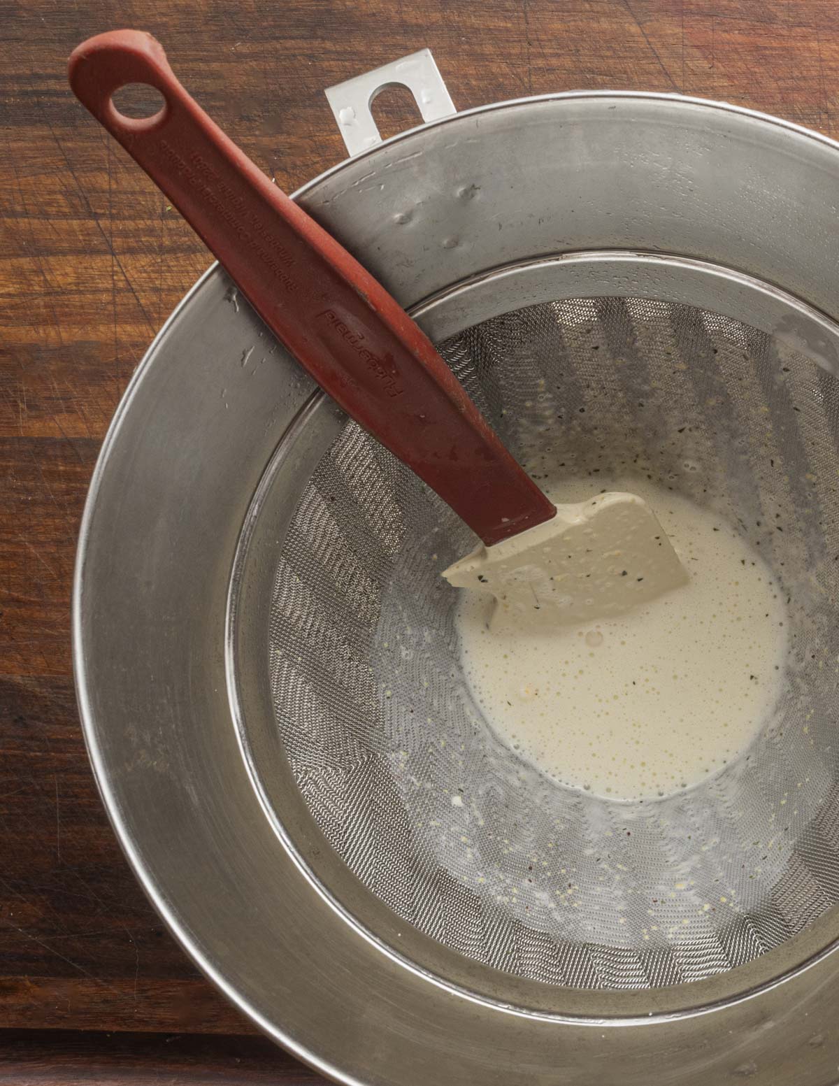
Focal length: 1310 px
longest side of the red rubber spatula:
0.24 m
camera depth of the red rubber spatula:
0.39 m
